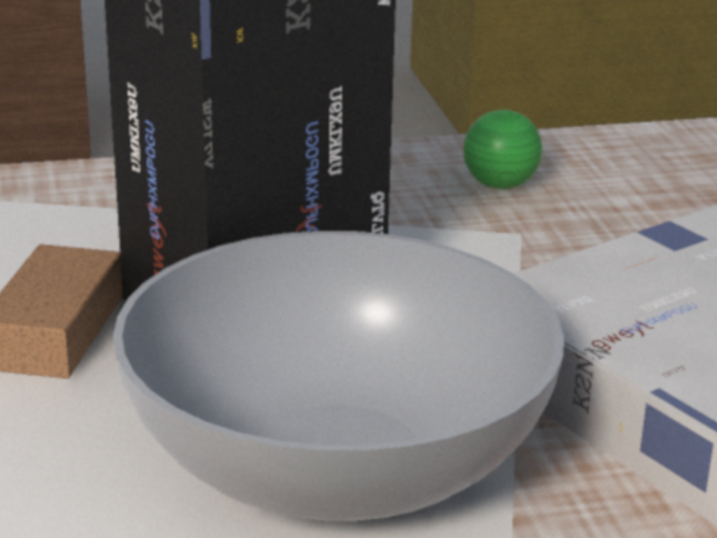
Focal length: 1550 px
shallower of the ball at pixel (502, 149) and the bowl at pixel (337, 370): the bowl
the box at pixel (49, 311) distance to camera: 61.8 centimetres
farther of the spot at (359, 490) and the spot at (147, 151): the spot at (147, 151)
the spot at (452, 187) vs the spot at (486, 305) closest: the spot at (486, 305)
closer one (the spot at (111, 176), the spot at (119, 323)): the spot at (119, 323)
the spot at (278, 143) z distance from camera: 61.0 centimetres
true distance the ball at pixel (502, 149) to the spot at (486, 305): 19.0 centimetres
